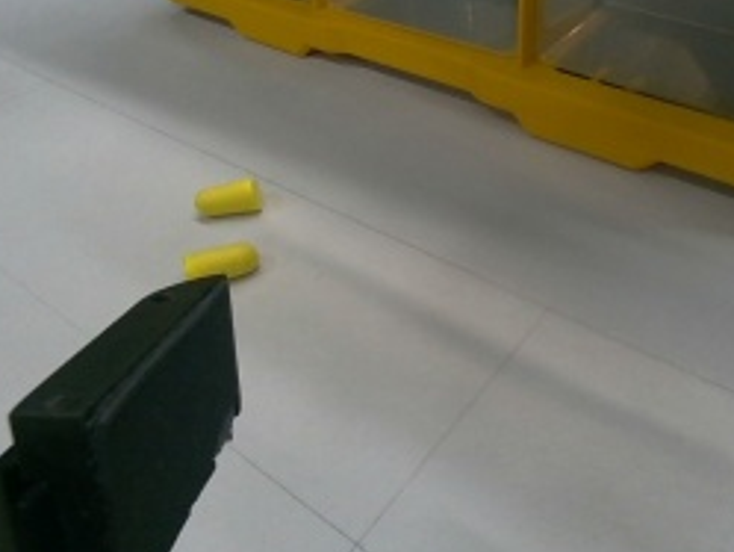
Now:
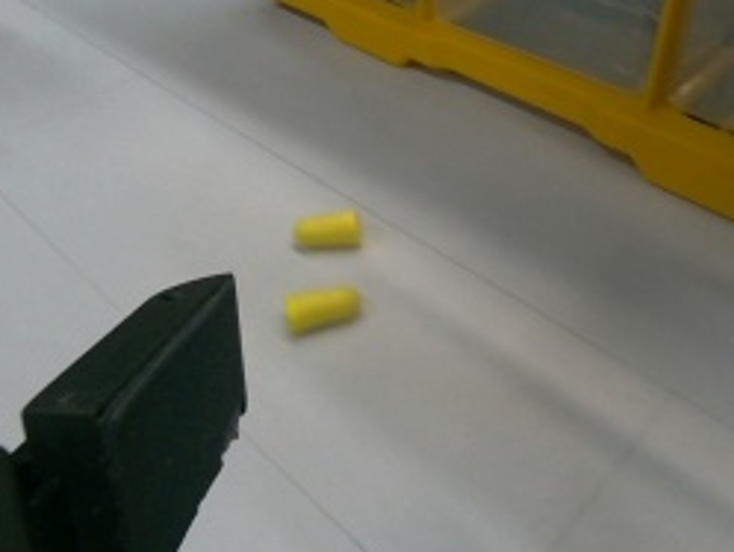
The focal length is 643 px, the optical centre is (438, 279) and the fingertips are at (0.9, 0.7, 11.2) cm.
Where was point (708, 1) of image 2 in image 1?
out of view
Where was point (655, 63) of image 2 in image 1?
[521, 23]
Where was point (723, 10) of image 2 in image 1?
out of view
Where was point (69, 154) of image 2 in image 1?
out of view
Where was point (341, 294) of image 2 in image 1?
[239, 253]
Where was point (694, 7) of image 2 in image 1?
out of view
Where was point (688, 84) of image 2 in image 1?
[558, 42]
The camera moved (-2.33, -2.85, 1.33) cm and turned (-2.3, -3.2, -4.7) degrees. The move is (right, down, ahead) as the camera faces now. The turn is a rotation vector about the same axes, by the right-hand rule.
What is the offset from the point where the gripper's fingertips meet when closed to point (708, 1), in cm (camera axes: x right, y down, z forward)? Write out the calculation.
Same point in image 1: out of view, so can't triangulate
Depth ≈ 21.3 cm
Right of the camera ≈ 9.1 cm
Down from the camera ≈ -9.3 cm
Offset = (right, down, depth) - fingertips = (9.1, -9.3, 21.3) - (0.9, 0.7, 11.2) = (8.2, -10.0, 10.1) cm
Between the fingers? no
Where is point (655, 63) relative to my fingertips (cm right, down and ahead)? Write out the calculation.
Same point in image 1: (521, 23)
Lens distortion: small
With the camera's turn undone = (521, 23) rotated by (2.3, 3.2, 4.7) degrees = (582, -1)
Disparity in x = 582 - 655 = -73 px
Pixels from centre = 582 - 438 = 144 px
Depth = (focal length × move right - pixels from centre × move ahead) / disparity = (643 × (-2.33) - 144 × 1.33) / (-73) = (-1498.19 - 191.52) / (-73) = -1689.71 / (-73) = 23.1 cm
Right of the camera = (x - centre x) × depth / focal length = (655 - 438) × 23.1 / 643 = 7.8 cm
Down from the camera = (y - centre y) × depth / focal length = (63 - 279) × 23.1 / 643 = -7.8 cm
Offset = (right, down, depth) - fingertips = (7.8, -7.8, 23.1) - (0.9, 0.7, 11.2) = (6.9, -8.5, 11.9) cm
Between the fingers? no
